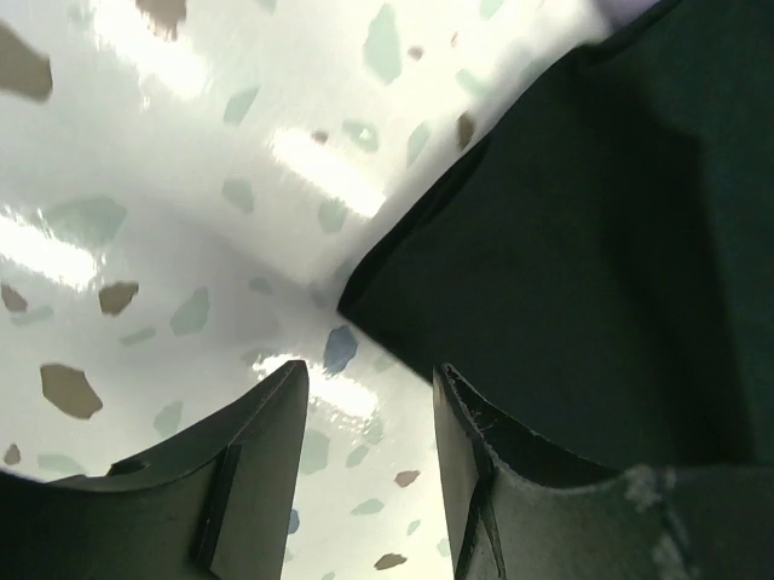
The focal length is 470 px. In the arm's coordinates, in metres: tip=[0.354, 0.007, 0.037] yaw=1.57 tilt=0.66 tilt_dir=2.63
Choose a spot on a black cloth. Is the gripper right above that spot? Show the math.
Black cloth: pixel (584, 265)
Where the gripper would land: (344, 340)
Gap right in the picture ≈ 0.106 m
Gap up in the picture ≈ 0.020 m
Picture right, in the arm's axes = (cos(yaw), sin(yaw)) = (cos(1.57), sin(1.57)) = (0.001, 1.000)
Picture up, in the arm's axes = (-sin(yaw), cos(yaw)) = (-1.000, 0.001)
Move = gap right · picture right + gap up · picture up = 0.106 · (0.001, 1.000) + 0.020 · (-1.000, 0.001) = (-0.020, 0.106) m
New position = tip + move = (0.354, 0.007) + (-0.020, 0.106) = (0.334, 0.113) m
Length of the move = √((-0.020)² + 0.106²) = 0.108 m
Lined up (within 0.02 m)? 0.108 ≥ 0.02, so no
